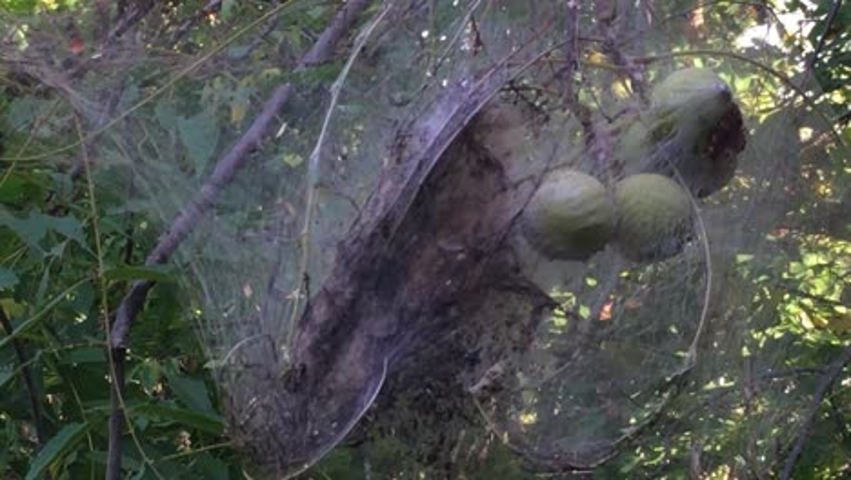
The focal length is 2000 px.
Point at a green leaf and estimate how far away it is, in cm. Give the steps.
Location: (184, 417)
Edge pixels: (133, 408), (222, 426)
Apparent span = sqrt((222 - 133)**2 + (426 - 408)**2) = 91 px
True span ~ 5.9 cm
Depth = focal length * true span / apparent span = 2000 * 5.9 / 91 = 129.7 cm
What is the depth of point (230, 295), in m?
1.244
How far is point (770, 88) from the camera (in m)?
1.134
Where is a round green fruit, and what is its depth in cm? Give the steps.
Location: (570, 217)
Edge pixels: (531, 244), (604, 188)
Apparent span = sqrt((604 - 531)**2 + (244 - 188)**2) = 92 px
True span ~ 4.5 cm
Depth = focal length * true span / apparent span = 2000 * 4.5 / 92 = 97.8 cm
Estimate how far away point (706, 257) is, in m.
1.077
